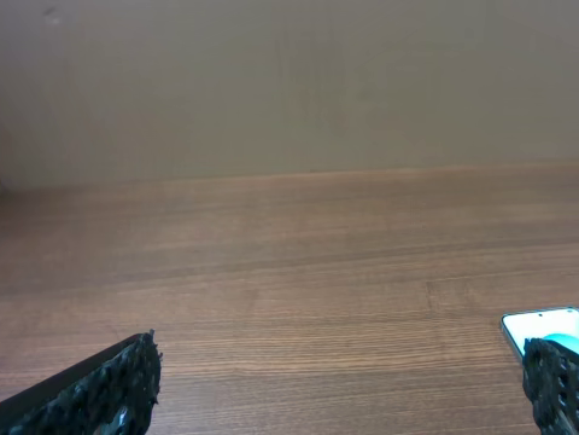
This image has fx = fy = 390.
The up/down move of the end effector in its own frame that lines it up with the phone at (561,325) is 14 cm down.
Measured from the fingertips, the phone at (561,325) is 28 cm away.
